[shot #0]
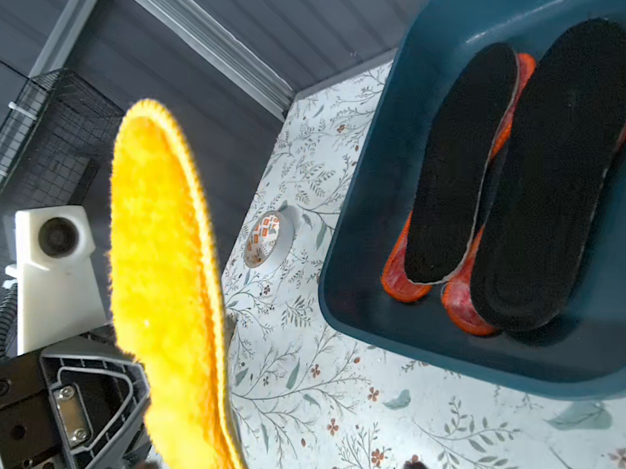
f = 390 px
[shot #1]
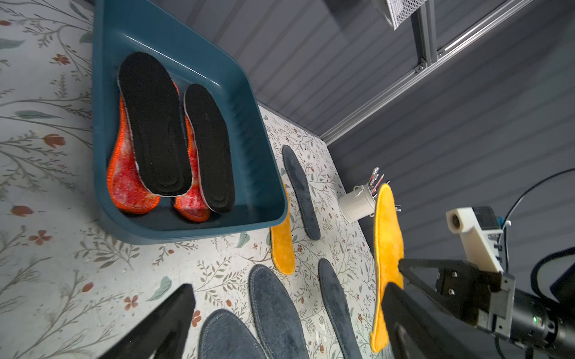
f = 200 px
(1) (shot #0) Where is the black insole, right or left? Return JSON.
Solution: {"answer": "right"}
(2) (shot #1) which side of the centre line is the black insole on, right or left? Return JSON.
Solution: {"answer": "left"}
